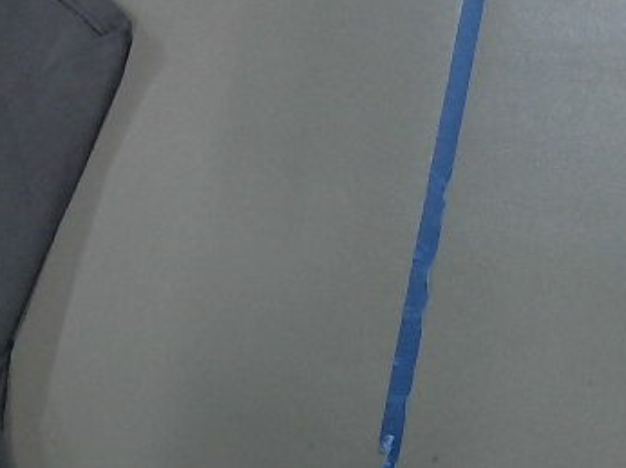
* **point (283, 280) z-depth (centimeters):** 38.6
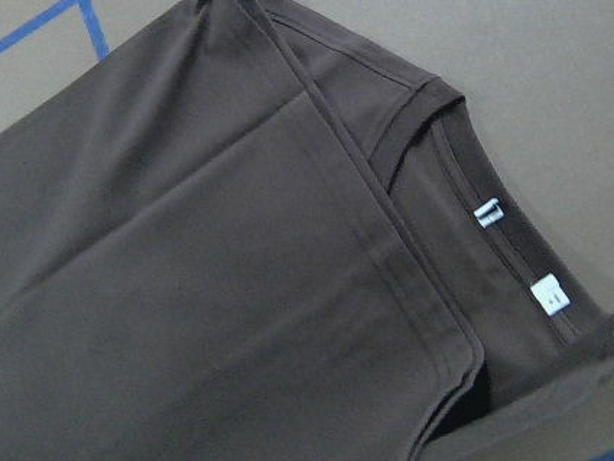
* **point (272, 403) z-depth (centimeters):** 36.8
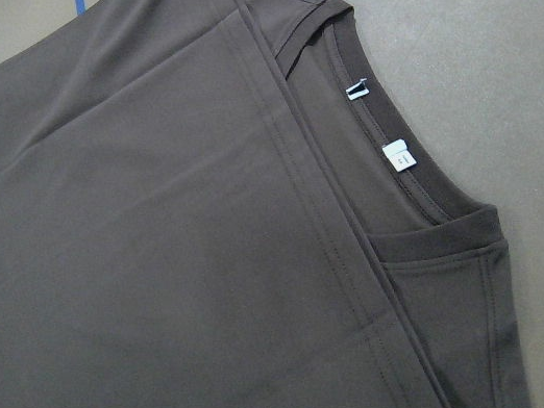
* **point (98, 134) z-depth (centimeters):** 39.2
